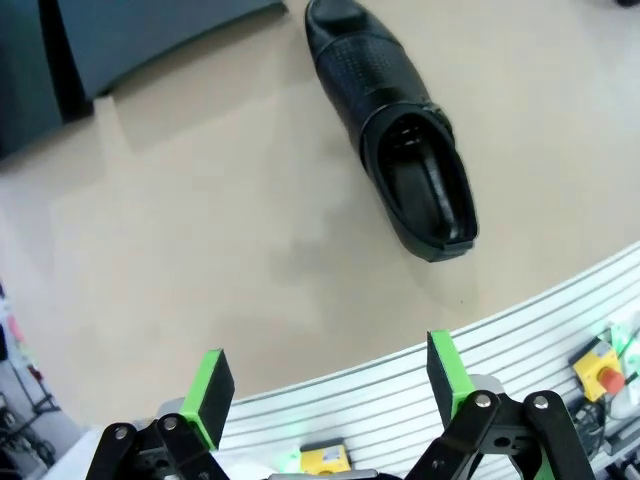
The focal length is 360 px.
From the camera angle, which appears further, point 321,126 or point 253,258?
point 253,258

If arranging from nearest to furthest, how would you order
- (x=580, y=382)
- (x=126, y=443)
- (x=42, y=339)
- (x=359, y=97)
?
(x=126, y=443) < (x=359, y=97) < (x=42, y=339) < (x=580, y=382)

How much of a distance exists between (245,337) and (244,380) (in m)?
0.056

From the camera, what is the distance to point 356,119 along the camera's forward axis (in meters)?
0.266

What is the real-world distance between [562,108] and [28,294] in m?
0.723

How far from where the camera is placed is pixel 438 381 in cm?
12.9

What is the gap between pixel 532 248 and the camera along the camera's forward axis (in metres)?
0.346

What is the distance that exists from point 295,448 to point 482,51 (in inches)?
25.34

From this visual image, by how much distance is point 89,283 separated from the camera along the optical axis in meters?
0.384

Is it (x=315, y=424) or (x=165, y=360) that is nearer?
(x=165, y=360)

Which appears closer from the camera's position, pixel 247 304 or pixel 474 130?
pixel 474 130

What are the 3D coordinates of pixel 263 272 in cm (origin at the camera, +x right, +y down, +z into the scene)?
(-5.8, 2.7, 36.8)

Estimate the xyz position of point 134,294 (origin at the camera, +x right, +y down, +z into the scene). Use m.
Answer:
(-0.216, 0.057, 0.382)

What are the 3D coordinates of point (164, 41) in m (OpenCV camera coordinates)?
(-0.141, -0.185, 0.271)

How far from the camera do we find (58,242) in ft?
1.241

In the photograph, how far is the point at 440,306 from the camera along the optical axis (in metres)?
0.363

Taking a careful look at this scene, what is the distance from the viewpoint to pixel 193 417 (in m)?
0.111

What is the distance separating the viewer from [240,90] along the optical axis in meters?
0.338

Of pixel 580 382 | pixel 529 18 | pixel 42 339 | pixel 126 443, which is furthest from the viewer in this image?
pixel 580 382

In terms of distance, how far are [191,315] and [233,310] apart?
51 mm

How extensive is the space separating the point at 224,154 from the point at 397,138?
175 mm

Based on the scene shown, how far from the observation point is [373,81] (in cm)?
26.5

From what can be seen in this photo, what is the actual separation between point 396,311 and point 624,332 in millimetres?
499
